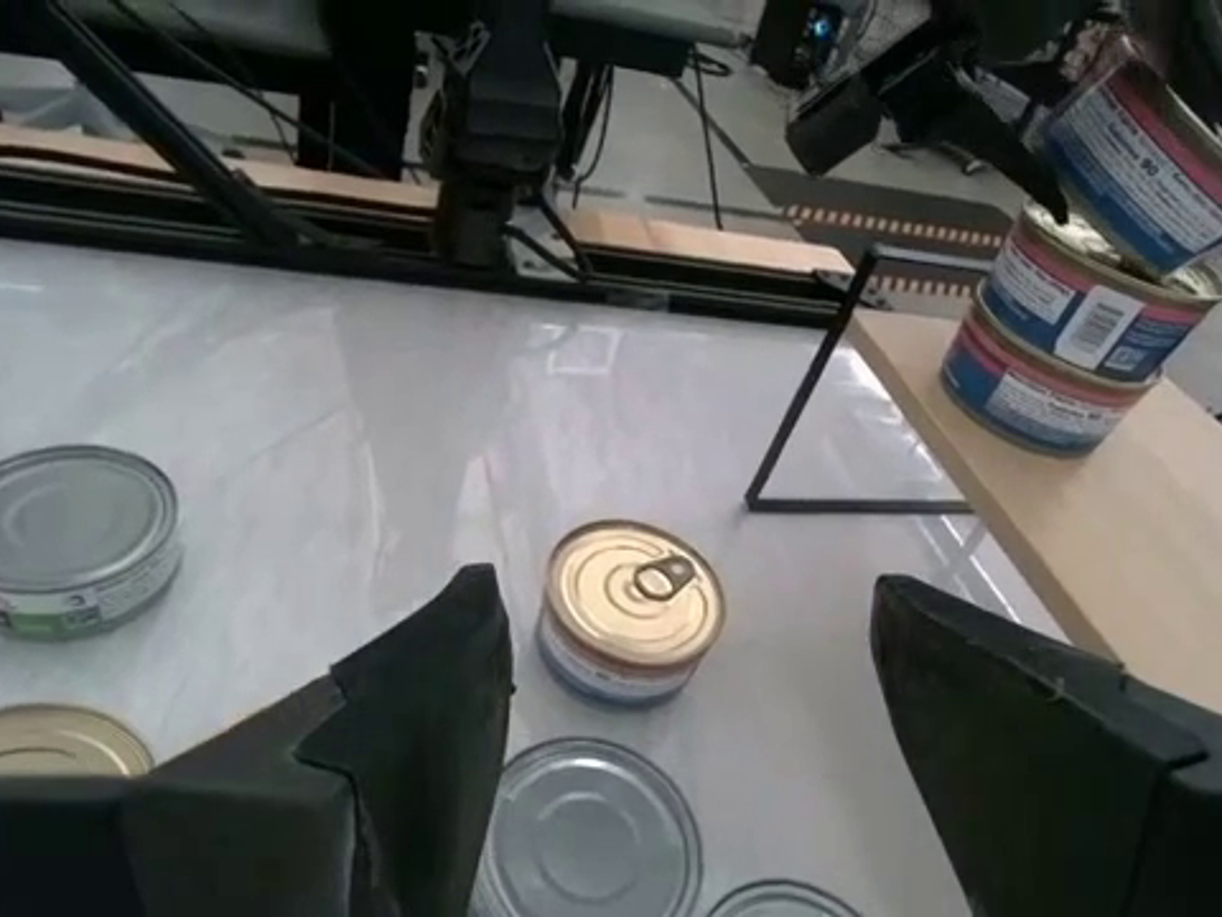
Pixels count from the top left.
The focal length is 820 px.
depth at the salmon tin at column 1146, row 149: 28.6 centimeters
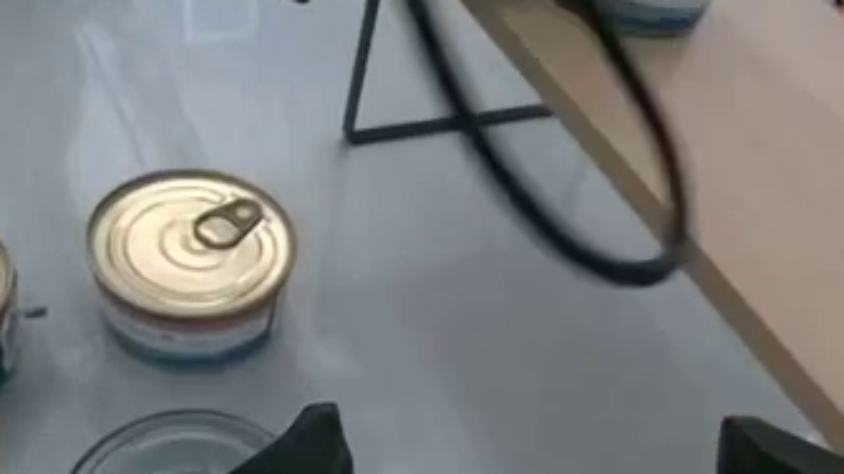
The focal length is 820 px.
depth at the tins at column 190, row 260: 34.5 centimeters
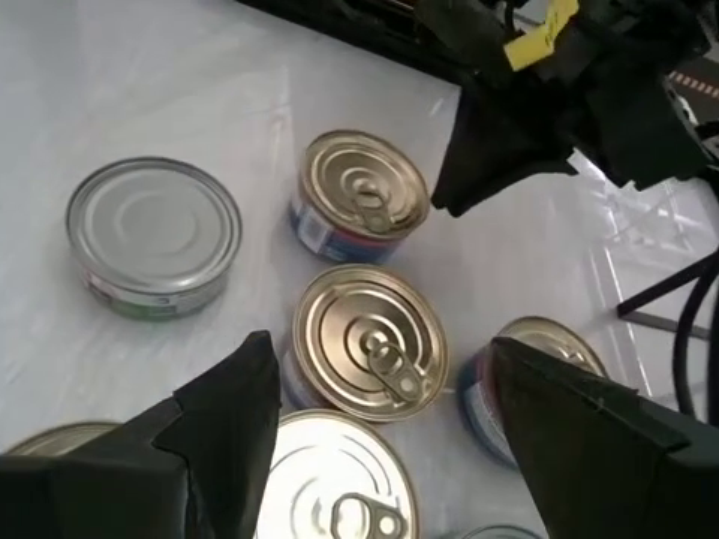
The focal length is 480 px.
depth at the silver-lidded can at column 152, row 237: 24.6 centimeters
